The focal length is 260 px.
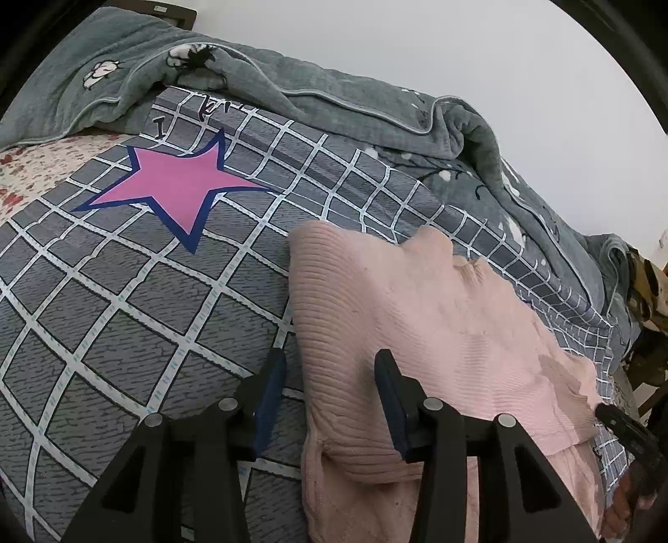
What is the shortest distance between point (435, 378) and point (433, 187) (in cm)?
26.6

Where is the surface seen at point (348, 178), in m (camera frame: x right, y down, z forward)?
(0.022, -0.126, 0.269)

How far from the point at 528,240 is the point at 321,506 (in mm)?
479

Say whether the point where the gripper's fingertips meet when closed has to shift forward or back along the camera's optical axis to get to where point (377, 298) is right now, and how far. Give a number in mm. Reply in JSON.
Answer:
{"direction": "forward", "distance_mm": 25}

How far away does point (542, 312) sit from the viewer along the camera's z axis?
34.0 cm

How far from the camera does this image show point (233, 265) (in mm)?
146

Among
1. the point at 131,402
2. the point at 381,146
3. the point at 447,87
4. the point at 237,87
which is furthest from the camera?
the point at 447,87

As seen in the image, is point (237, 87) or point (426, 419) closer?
point (426, 419)

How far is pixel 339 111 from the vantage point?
27.3 cm

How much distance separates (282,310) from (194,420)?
0.082m

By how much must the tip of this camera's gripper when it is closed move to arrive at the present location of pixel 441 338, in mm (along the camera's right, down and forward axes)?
(78, -1, 35)

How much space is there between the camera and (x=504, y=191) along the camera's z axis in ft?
1.099

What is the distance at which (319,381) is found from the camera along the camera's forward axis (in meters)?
0.106

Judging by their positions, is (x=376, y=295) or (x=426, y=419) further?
(x=376, y=295)

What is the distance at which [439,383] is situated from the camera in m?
0.131

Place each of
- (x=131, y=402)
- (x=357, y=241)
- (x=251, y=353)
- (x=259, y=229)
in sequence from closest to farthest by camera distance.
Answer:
(x=131, y=402) < (x=251, y=353) < (x=259, y=229) < (x=357, y=241)

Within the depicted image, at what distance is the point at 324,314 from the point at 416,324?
0.072m

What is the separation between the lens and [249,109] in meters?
0.223

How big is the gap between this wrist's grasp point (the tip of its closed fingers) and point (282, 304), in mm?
41

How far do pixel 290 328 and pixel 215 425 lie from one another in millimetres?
76

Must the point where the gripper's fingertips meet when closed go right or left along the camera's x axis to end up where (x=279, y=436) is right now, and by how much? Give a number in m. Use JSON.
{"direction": "left", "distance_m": 0.020}

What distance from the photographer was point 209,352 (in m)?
0.103

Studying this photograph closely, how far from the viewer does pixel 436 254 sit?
0.243 metres

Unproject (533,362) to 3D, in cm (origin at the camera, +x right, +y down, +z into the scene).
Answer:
(22.6, 7.9, 21.0)

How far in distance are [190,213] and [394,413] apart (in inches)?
6.92

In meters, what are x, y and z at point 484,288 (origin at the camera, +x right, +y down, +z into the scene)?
(0.178, -0.002, 0.258)
